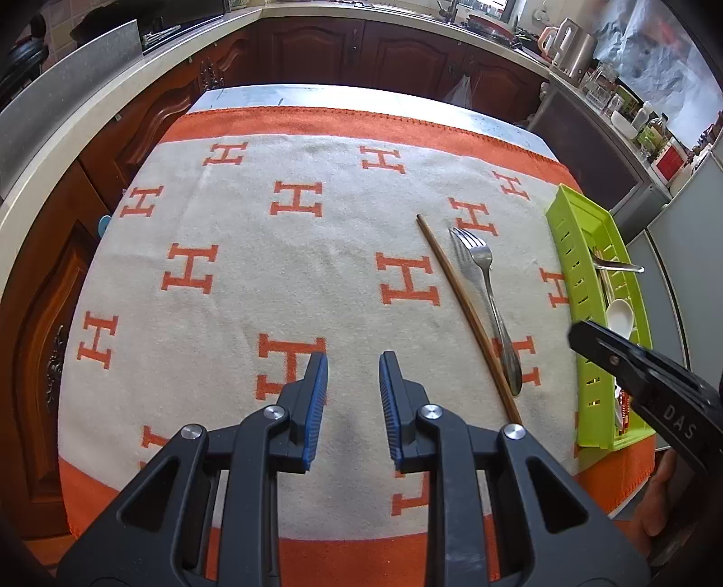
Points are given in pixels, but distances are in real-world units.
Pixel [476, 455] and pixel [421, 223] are 20.6 cm apart.
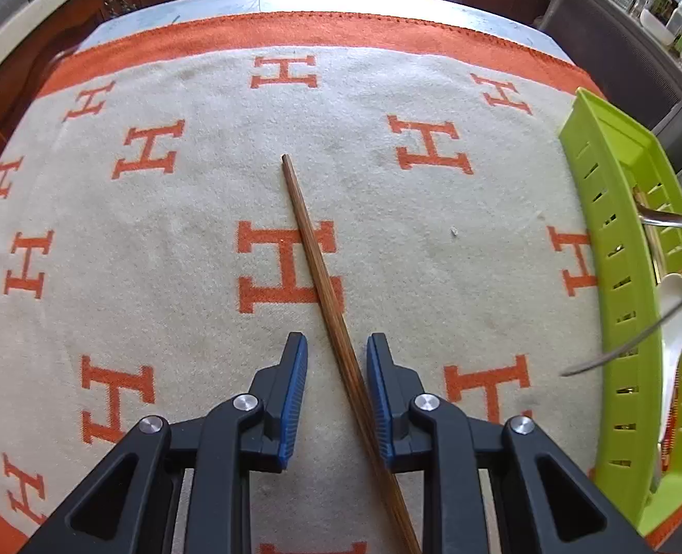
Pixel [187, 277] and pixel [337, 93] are 14.5 cm apart.
